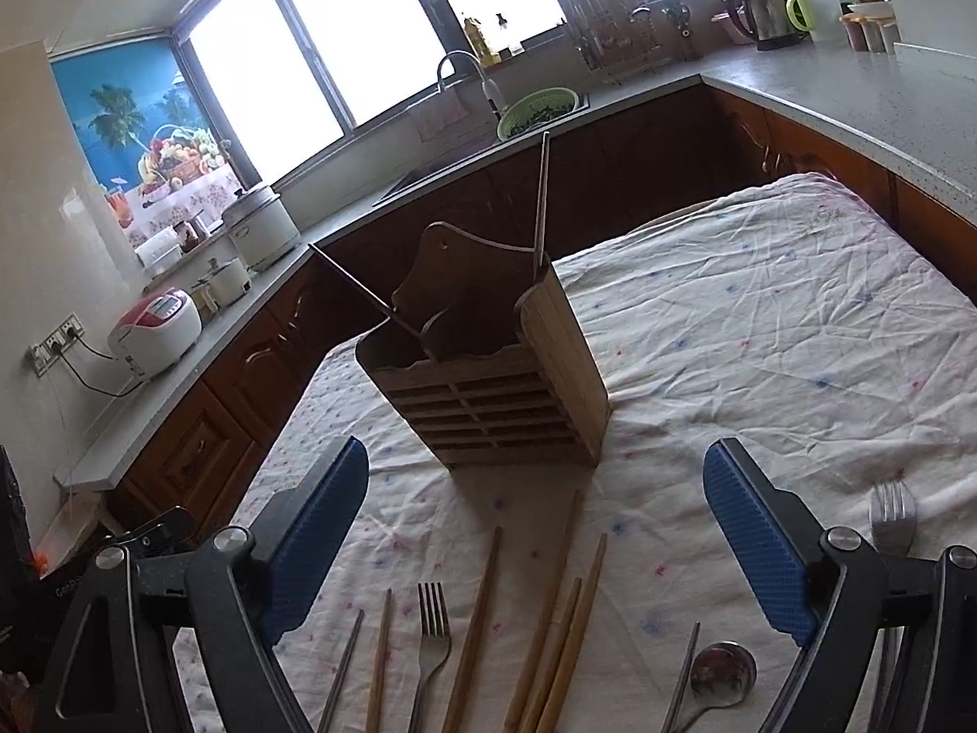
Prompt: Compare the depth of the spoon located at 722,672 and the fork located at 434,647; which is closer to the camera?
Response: The spoon is nearer the lens.

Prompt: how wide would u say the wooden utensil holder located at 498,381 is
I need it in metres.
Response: Somewhere near 0.192 metres.

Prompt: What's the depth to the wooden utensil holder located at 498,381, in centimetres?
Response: Close to 30.8 centimetres.

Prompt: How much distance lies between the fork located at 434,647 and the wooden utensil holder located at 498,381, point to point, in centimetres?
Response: Estimated: 18.6 centimetres.

